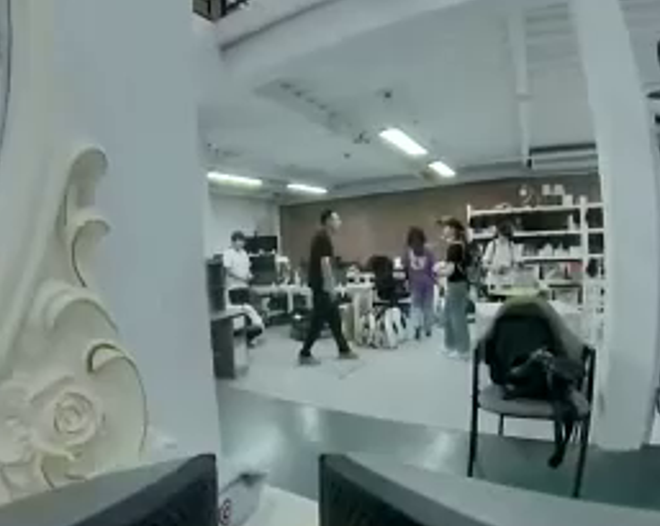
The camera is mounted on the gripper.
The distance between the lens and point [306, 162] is 458 cm.
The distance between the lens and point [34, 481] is 23 cm.
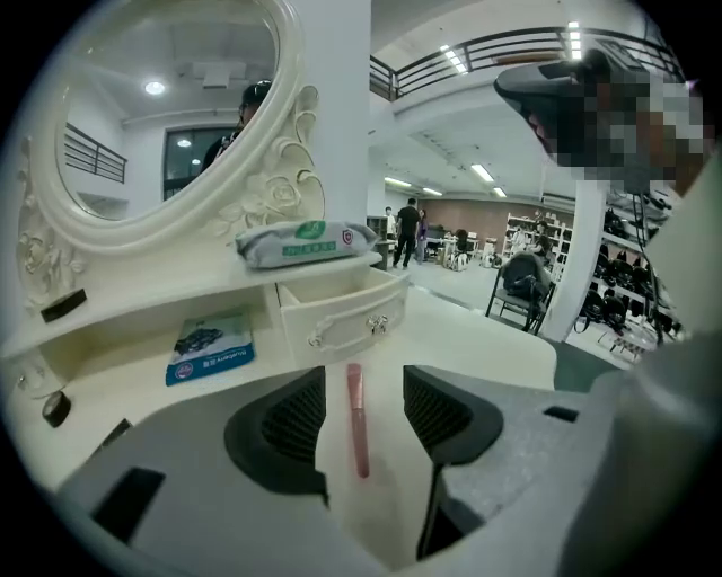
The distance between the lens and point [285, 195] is 25 cm.
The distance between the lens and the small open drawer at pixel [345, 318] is 17 cm.
